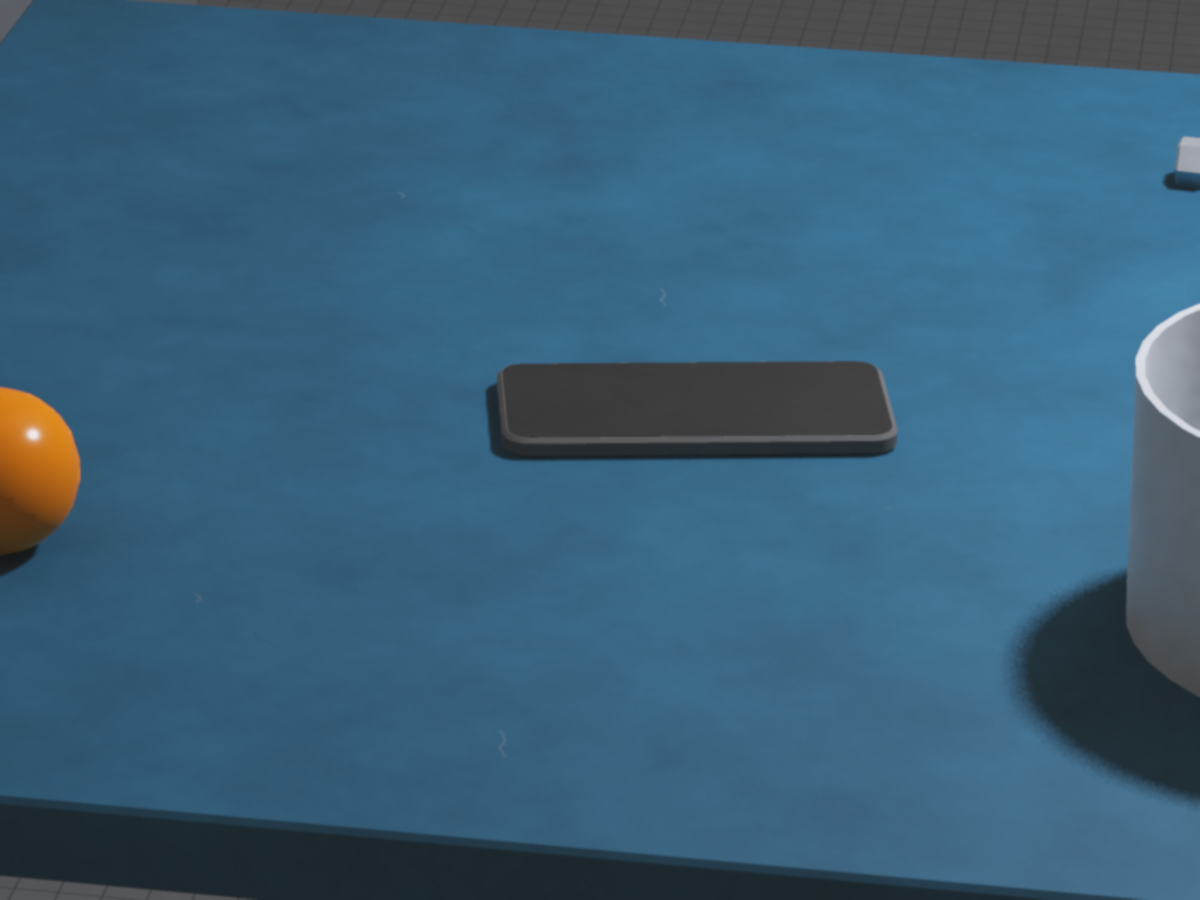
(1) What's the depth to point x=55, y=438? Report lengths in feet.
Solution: approximately 5.7 feet
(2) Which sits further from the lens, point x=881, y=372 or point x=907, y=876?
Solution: point x=881, y=372
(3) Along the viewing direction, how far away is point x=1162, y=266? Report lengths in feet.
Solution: approximately 6.6 feet
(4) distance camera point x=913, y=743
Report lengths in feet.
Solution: approximately 5.4 feet
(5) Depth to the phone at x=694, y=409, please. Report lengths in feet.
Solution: approximately 6.1 feet
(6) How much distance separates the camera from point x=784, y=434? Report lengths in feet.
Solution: approximately 6.0 feet
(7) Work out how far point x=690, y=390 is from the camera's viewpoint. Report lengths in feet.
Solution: approximately 6.1 feet
